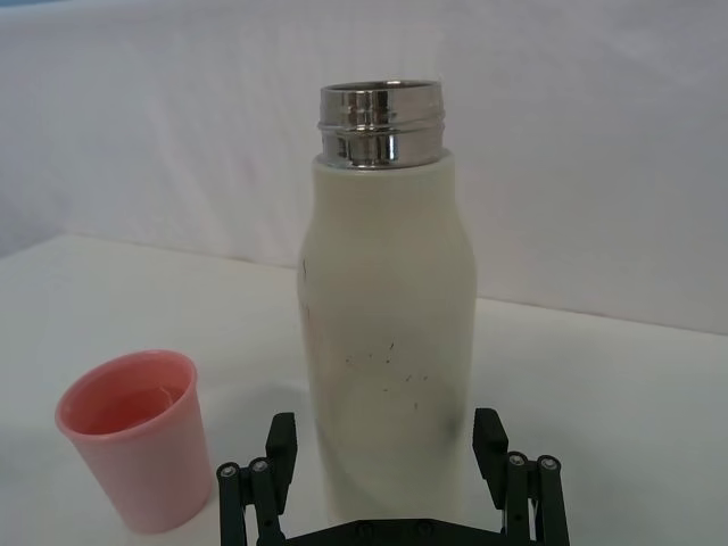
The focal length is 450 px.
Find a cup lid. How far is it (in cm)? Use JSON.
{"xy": [138, 439], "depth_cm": 21.1}
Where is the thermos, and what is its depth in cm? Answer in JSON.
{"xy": [387, 329], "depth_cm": 14.4}
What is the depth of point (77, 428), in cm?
22.5
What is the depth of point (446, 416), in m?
0.170
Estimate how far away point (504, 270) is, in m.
0.435
